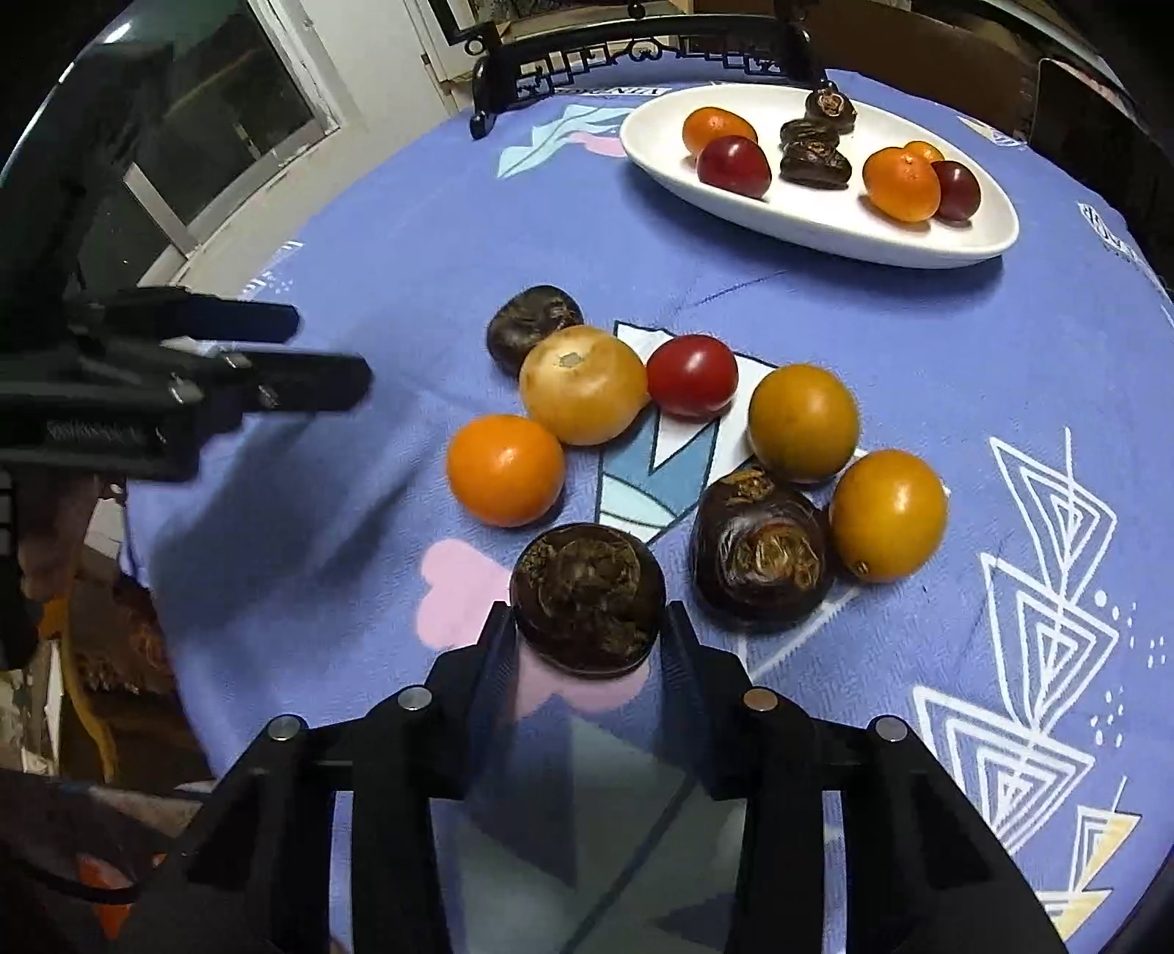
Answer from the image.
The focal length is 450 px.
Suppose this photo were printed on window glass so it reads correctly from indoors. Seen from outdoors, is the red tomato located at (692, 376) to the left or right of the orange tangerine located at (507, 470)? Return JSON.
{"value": "left"}
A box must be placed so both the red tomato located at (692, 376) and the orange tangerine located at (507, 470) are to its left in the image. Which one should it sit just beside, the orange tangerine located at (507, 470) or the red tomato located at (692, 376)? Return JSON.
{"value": "the red tomato"}
